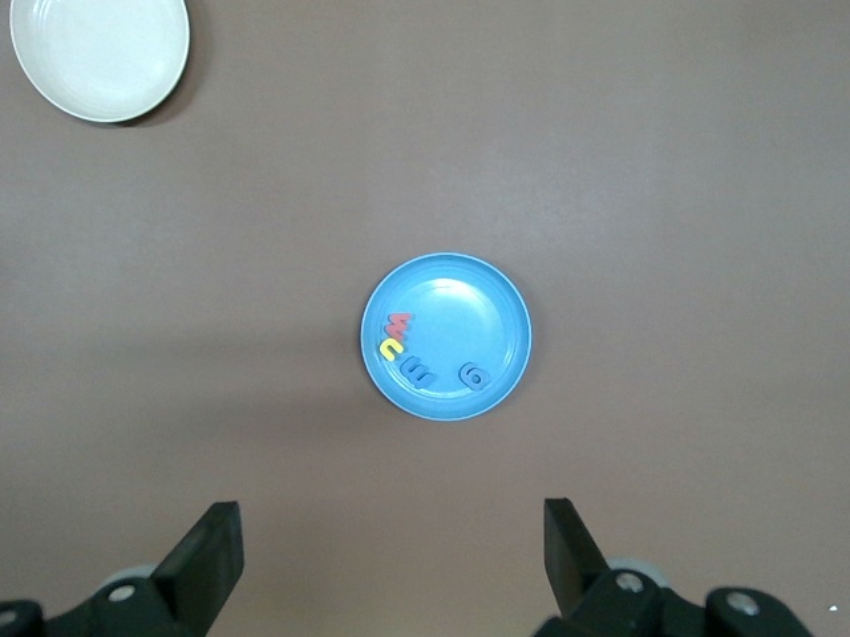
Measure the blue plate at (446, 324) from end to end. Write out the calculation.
Actual size ~ 19.6 cm
Edges: (361, 337), (530, 337)
Apparent size = 530 - 361 = 169 px
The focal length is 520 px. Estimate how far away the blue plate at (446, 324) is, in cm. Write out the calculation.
Depth = focal length * actual size / apparent size = 520 * 19.6 / 169 = 60.3 cm
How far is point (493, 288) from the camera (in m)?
0.601
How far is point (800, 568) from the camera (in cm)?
64.4
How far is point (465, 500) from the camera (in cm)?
64.1
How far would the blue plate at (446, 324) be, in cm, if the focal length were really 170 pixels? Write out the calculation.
Depth = focal length * actual size / apparent size = 170 * 19.6 / 169 = 19.7 cm
